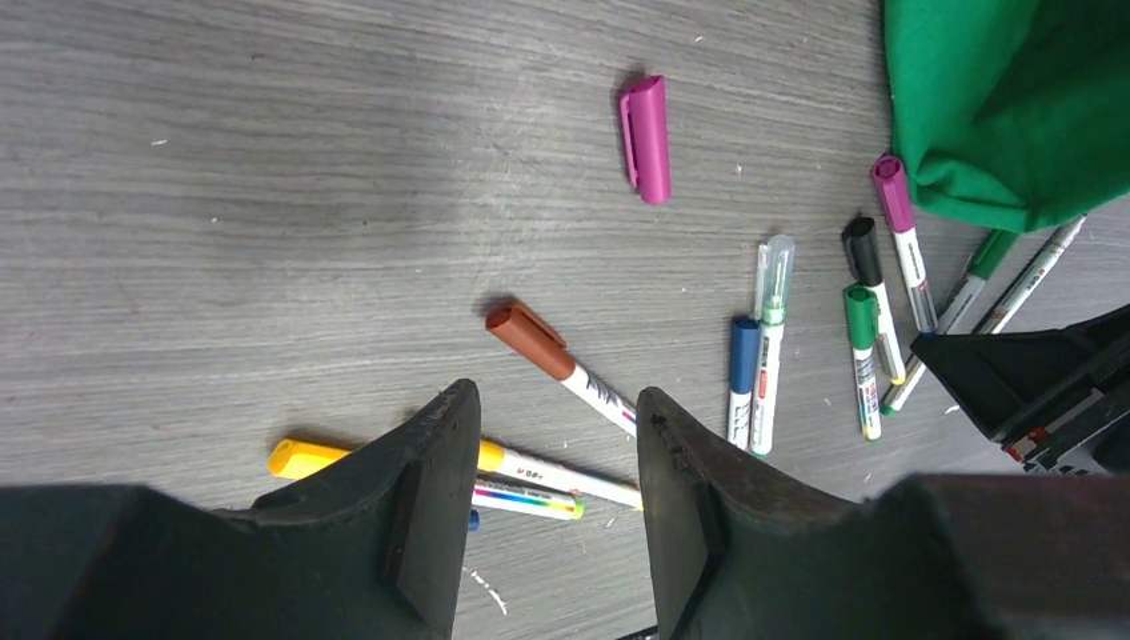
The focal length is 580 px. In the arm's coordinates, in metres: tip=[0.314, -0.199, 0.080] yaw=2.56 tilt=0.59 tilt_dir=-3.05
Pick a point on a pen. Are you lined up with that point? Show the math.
Pen: at (516, 326)
Where the gripper would land: (472, 295)
Error right in the picture ≈ 0.012 m
Error up in the picture ≈ -0.010 m
Picture right, in the arm's axes = (cos(yaw), sin(yaw)) = (cos(2.56), sin(2.56)) = (-0.836, 0.549)
Picture up, in the arm's axes = (-sin(yaw), cos(yaw)) = (-0.549, -0.836)
Move = error right · picture right + error up · picture up = 0.012 · (-0.836, 0.549) + (-0.010) · (-0.549, -0.836) = (-0.005, 0.015) m
New position = tip + move = (0.314, -0.199) + (-0.005, 0.015) = (0.309, -0.184) m
Length of the move = √((-0.005)² + 0.015²) = 0.016 m
Lined up (within 0.02 m)? 0.016 < 0.02, so yes
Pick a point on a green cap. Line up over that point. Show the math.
Green cap: at (861, 303)
Where the gripper would land: (472, 295)
Error right in the picture ≈ 0.196 m
Error up in the picture ≈ -0.043 m
Picture right, in the arm's axes = (cos(yaw), sin(yaw)) = (cos(2.56), sin(2.56)) = (-0.836, 0.549)
Picture up, in the arm's axes = (-sin(yaw), cos(yaw)) = (-0.549, -0.836)
Move = error right · picture right + error up · picture up = 0.196 · (-0.836, 0.549) + (-0.043) · (-0.549, -0.836) = (-0.140, 0.144) m
New position = tip + move = (0.314, -0.199) + (-0.140, 0.144) = (0.174, -0.055) m
Length of the move = √((-0.140)² + 0.144²) = 0.201 m
Already lined up (within 0.02 m)? 0.201 ≥ 0.02, so no
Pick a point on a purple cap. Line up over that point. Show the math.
Purple cap: at (645, 99)
Where the gripper would land: (472, 295)
Error right in the picture ≈ 0.057 m
Error up in the picture ≈ 0.061 m
Picture right, in the arm's axes = (cos(yaw), sin(yaw)) = (cos(2.56), sin(2.56)) = (-0.836, 0.549)
Picture up, in the arm's axes = (-sin(yaw), cos(yaw)) = (-0.549, -0.836)
Move = error right · picture right + error up · picture up = 0.057 · (-0.836, 0.549) + 0.061 · (-0.549, -0.836) = (-0.081, -0.020) m
New position = tip + move = (0.314, -0.199) + (-0.081, -0.020) = (0.233, -0.219) m
Length of the move = √((-0.081)² + (-0.020)²) = 0.083 m
Already lined up (within 0.02 m)? 0.083 ≥ 0.02, so no
